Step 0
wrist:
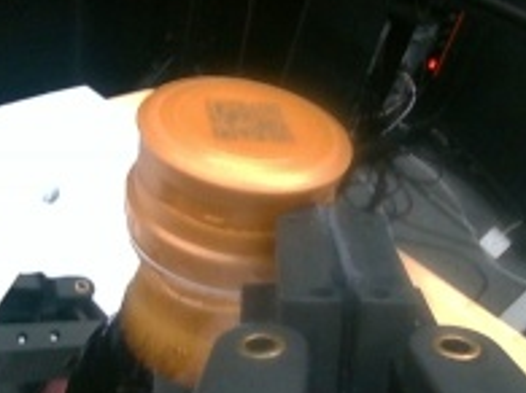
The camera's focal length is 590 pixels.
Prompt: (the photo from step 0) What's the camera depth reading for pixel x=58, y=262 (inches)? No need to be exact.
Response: Pixel x=58, y=262 has a depth from the camera of 16 in.

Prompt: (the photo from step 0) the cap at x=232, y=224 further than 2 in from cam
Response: yes

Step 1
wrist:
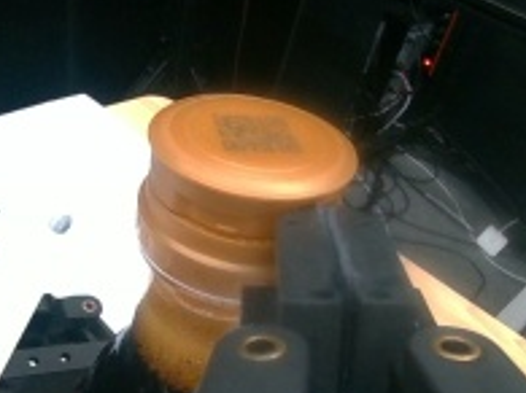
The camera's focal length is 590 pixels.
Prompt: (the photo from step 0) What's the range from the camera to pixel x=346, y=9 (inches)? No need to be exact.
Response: The z-distance from the camera to pixel x=346, y=9 is 56 in.

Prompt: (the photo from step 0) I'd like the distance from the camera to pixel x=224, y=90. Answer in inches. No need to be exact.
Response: Pixel x=224, y=90 is at a depth of 5 in.

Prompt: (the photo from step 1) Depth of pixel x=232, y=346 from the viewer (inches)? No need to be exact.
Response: The distance from the camera to pixel x=232, y=346 is 3 in.

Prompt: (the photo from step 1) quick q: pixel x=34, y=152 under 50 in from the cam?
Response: yes

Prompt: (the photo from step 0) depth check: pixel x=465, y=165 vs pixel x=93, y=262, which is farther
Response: In terms of distance to the camera, between pixel x=465, y=165 and pixel x=93, y=262 the larger belongs to pixel x=465, y=165.

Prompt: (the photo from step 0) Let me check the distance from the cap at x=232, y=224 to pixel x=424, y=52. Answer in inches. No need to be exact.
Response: distance from the cap at x=232, y=224 to pixel x=424, y=52 is roughly 74 in

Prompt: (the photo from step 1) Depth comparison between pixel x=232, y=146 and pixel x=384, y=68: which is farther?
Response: From the camera's viewpoint, the farther of pixel x=232, y=146 and pixel x=384, y=68 is pixel x=384, y=68.

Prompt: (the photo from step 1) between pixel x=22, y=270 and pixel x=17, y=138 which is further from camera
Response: From the camera's viewpoint, the farther of pixel x=22, y=270 and pixel x=17, y=138 is pixel x=17, y=138.

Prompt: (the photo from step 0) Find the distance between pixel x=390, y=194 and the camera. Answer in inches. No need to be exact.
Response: Measured from the camera, pixel x=390, y=194 is 71 in away.

